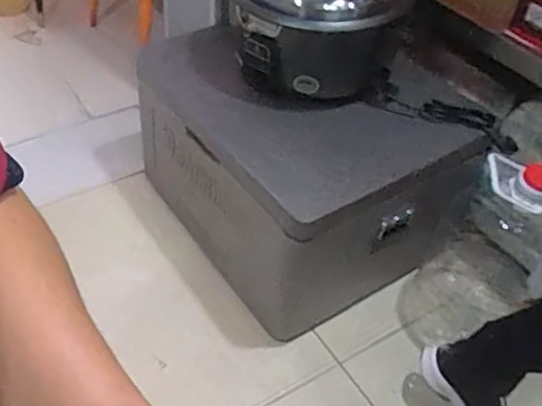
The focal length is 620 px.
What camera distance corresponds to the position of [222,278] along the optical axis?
1.56m

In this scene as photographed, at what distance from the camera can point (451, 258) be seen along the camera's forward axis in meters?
1.59

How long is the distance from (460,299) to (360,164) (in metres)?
0.43

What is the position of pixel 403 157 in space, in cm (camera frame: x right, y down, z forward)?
(27.9, -9.8, 134.4)

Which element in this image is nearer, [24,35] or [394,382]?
[394,382]

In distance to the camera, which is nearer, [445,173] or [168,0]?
[445,173]

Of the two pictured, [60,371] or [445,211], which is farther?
[445,211]

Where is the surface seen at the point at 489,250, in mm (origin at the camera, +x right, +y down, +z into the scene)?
(522, 113, 1552)

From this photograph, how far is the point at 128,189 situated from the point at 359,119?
0.68 m

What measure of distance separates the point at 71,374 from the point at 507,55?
146.1cm

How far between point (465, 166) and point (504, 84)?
28.7 cm

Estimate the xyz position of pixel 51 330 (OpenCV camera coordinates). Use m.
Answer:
(-0.104, 0.061, 0.290)

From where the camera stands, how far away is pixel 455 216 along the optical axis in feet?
5.06

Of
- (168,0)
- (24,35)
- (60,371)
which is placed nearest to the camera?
(60,371)

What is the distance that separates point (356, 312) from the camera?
1536 mm

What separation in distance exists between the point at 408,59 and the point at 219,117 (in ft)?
1.45

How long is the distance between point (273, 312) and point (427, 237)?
428mm

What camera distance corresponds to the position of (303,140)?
136.8 cm

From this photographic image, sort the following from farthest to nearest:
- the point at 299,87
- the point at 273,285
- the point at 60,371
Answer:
the point at 273,285, the point at 299,87, the point at 60,371

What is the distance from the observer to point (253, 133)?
1391mm

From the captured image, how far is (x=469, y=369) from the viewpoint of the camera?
133.5 centimetres

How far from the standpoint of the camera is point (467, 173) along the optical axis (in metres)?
1.47

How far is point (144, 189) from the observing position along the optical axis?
5.480 ft
